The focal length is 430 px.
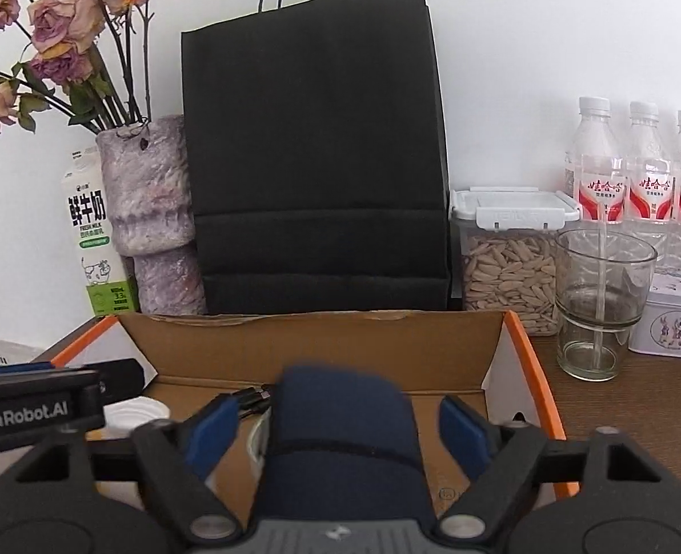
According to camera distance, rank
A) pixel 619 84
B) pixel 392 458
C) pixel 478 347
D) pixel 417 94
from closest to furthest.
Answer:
pixel 392 458
pixel 478 347
pixel 417 94
pixel 619 84

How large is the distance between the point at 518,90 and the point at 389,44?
0.171 metres

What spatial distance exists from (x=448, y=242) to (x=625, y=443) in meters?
0.297

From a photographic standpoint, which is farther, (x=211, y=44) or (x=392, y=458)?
(x=211, y=44)

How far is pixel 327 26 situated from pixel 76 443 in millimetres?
364

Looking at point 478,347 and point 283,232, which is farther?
point 283,232

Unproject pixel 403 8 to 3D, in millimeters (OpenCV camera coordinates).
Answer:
(50, -218, 292)

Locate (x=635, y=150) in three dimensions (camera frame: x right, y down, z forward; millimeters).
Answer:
(300, -134, 343)

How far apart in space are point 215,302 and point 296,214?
13.9 centimetres

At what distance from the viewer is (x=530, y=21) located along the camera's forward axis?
361 millimetres

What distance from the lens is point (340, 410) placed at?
123mm

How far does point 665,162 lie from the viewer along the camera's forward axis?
33.1cm

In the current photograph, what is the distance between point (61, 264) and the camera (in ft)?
2.201

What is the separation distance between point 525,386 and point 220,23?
41.1cm

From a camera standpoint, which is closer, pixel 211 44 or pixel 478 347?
pixel 478 347

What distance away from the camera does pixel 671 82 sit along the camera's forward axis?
1.080 feet

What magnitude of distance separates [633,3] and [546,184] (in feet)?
0.829

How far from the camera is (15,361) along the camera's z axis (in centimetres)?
85.4

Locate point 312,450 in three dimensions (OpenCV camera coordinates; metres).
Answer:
(-0.008, 0.048, 0.110)

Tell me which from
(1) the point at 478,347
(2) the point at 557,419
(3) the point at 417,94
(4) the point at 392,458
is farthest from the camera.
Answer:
(3) the point at 417,94

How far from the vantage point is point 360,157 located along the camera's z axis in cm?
35.6

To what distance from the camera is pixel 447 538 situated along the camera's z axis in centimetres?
5.2

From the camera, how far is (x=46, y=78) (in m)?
0.315
